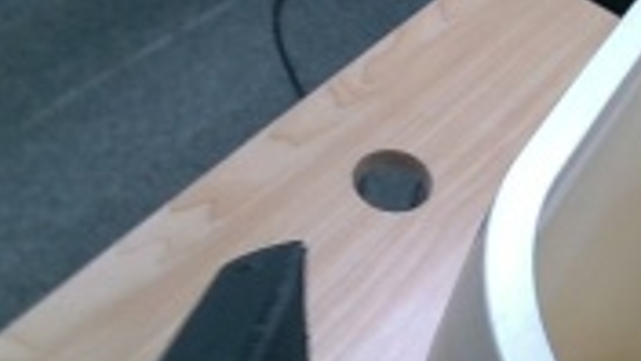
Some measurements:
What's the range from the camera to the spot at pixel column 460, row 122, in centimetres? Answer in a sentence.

The distance between the lens and the spot at pixel column 460, row 122 is 52.3 cm.

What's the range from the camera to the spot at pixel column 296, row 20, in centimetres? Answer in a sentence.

The distance between the lens and the spot at pixel column 296, row 20 is 156.5 cm.

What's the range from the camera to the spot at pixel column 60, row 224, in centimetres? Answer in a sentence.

The distance between the lens and the spot at pixel column 60, row 224 is 125.1 cm.

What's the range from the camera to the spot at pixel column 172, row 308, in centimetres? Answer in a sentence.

The distance between the lens and the spot at pixel column 172, row 308 is 43.0 cm.

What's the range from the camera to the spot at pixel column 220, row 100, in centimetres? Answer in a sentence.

The distance between the lens and the spot at pixel column 220, row 100 is 142.5 cm.

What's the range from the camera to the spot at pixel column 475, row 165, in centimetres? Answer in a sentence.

The distance between the lens and the spot at pixel column 475, row 165 is 50.0 cm.

